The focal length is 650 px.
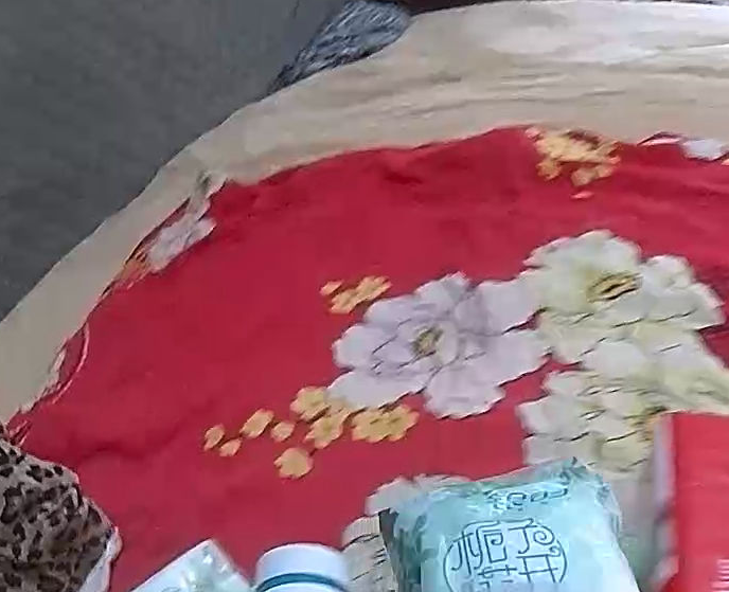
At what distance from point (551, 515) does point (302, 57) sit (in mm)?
1483

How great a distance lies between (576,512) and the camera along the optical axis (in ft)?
0.40

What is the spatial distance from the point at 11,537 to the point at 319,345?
1.069 feet

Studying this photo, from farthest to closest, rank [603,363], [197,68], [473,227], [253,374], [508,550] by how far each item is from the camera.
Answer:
[197,68]
[473,227]
[253,374]
[603,363]
[508,550]

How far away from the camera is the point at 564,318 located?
44.7 centimetres

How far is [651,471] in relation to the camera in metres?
0.23

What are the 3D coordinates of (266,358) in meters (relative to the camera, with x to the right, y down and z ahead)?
(-0.076, 0.045, 0.500)

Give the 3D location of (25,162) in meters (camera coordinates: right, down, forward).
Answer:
(-0.493, -0.218, 0.838)

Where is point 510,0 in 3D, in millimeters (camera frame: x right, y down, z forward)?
(356, -886, 1747)

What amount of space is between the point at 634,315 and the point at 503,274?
0.11 metres

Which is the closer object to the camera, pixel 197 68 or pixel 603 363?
pixel 603 363

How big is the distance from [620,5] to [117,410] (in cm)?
151.5

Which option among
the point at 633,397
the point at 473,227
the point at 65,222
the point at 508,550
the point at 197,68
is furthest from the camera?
the point at 197,68

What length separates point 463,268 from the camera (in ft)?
1.74

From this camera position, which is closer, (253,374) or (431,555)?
(431,555)

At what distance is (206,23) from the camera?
1.22m

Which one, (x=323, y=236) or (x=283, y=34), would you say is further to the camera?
(x=283, y=34)

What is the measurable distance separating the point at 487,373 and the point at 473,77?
0.77m

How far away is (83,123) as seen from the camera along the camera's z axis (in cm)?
94.1

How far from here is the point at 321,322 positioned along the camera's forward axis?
523 mm

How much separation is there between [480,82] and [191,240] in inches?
21.86

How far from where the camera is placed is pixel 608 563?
108 millimetres

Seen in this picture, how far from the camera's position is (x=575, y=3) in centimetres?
155.1
